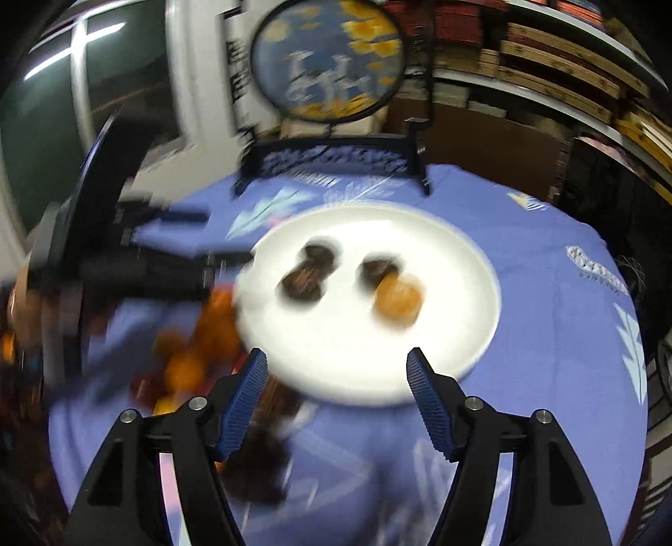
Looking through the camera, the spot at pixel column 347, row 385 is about 17.9 cm away.
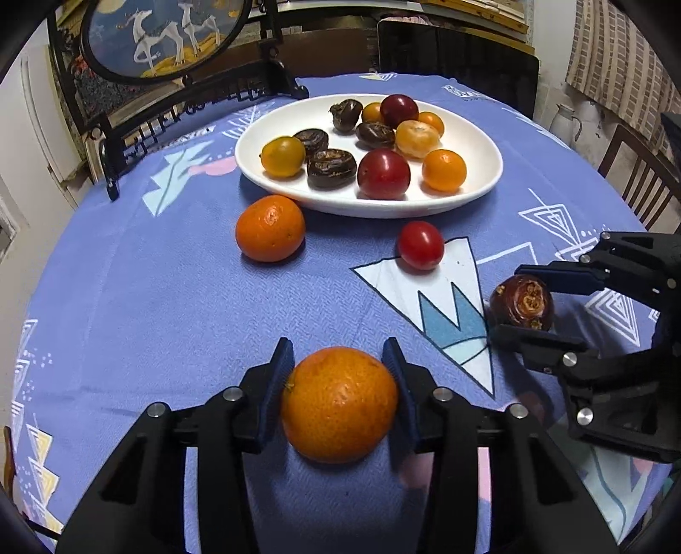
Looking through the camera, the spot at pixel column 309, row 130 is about 22.4 cm away.
